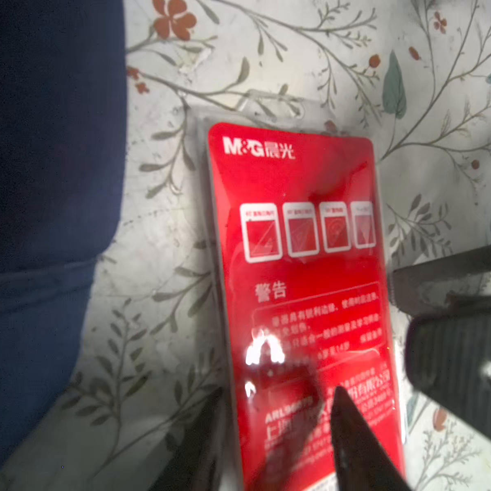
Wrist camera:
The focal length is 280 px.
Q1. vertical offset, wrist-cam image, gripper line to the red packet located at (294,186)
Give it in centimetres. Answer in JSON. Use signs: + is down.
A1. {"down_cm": -6.0}

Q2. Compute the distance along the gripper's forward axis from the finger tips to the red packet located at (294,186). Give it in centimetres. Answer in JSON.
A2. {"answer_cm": 3.9}

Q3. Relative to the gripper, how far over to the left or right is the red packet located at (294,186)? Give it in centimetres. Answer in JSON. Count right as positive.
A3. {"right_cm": 0.8}

